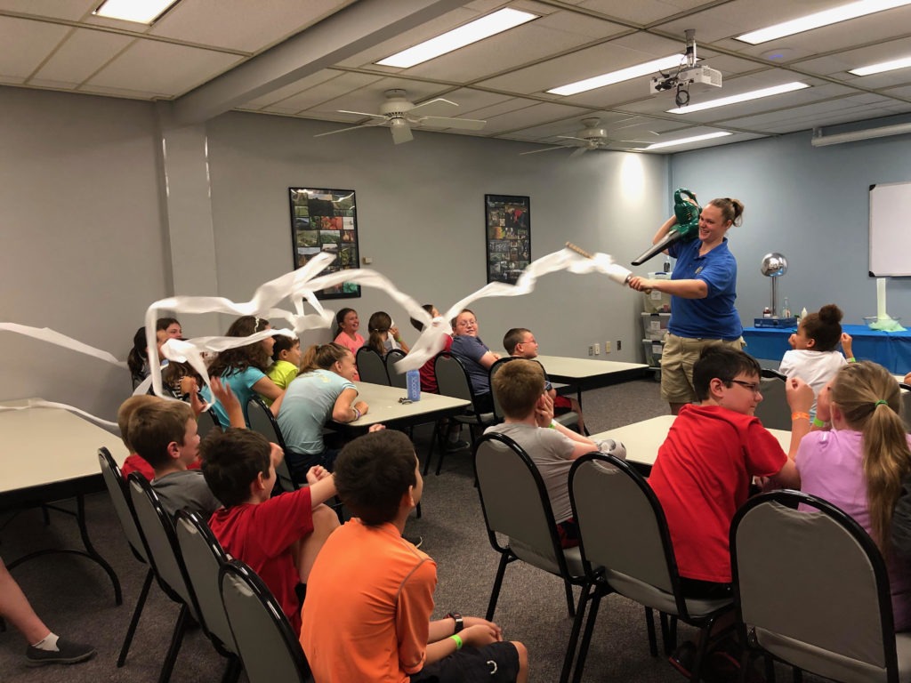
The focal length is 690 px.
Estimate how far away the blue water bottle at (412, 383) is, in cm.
402.3
